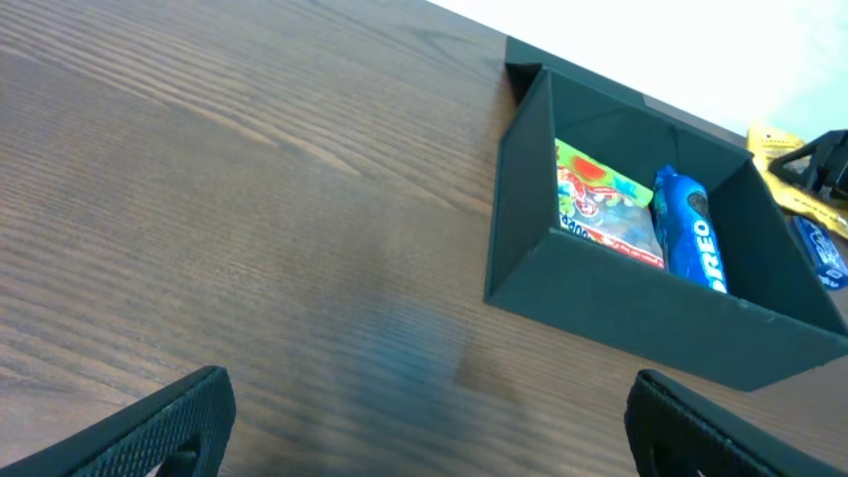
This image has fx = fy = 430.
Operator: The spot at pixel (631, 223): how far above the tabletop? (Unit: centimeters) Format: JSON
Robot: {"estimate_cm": 2.6}
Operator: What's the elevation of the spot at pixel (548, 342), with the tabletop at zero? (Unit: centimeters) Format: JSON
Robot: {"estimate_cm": 0.0}
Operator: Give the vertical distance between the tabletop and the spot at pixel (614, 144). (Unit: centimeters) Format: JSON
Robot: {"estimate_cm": 4.3}
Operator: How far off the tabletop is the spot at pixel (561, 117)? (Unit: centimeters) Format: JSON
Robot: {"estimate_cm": 4.6}
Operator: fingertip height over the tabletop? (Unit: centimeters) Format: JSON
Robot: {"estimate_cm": 12.0}
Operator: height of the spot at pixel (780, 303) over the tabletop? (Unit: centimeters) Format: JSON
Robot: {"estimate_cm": 5.3}
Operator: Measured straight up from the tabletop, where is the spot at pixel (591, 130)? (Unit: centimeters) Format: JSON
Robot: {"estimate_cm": 4.6}
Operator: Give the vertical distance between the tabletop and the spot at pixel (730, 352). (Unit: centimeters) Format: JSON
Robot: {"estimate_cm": 3.7}
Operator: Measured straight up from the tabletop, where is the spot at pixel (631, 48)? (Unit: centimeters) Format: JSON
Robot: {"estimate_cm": 3.7}
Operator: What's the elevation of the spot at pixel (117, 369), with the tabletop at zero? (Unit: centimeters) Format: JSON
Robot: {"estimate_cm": 0.0}
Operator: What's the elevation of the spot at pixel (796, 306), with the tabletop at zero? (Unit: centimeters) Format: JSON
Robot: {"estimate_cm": 6.2}
